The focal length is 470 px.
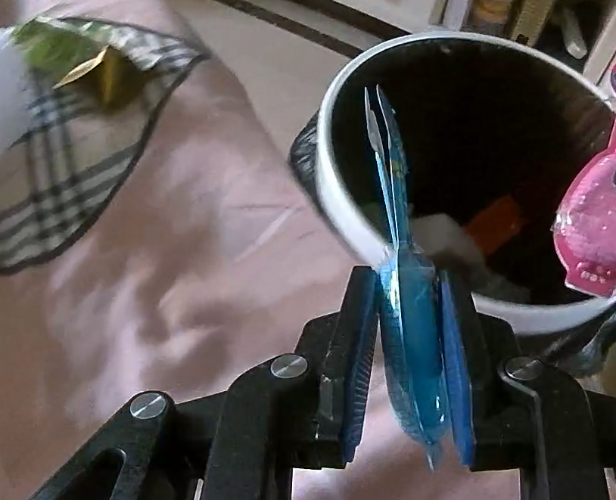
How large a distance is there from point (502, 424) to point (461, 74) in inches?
10.91

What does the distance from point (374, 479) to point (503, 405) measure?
0.349 feet

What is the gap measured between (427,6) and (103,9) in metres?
0.84

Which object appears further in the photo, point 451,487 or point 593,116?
point 593,116

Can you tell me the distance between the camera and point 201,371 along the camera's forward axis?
0.19 m

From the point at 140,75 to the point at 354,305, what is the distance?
0.713ft

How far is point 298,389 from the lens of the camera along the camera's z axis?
0.263 ft

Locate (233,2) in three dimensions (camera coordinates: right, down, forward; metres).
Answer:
(-0.230, -0.659, 1.145)

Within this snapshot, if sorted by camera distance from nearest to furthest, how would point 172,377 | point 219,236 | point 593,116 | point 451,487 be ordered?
1. point 451,487
2. point 172,377
3. point 219,236
4. point 593,116

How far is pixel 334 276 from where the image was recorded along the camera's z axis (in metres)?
0.20

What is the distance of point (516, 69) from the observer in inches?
10.98

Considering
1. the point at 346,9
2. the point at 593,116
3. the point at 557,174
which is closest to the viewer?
the point at 593,116

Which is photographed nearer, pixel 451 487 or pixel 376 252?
pixel 451 487

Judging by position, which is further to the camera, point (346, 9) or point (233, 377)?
point (346, 9)

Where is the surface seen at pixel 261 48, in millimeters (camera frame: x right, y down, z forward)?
(-126, -476, 1055)

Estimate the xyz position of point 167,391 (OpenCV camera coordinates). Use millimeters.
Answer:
(-59, 59, 181)

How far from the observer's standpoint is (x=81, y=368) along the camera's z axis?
0.597ft

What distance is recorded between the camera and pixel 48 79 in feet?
0.86

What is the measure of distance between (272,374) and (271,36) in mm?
1137

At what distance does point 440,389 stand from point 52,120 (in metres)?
0.26

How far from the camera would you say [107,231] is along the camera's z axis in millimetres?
216

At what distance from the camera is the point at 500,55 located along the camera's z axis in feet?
0.91

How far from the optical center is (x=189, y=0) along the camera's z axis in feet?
3.78
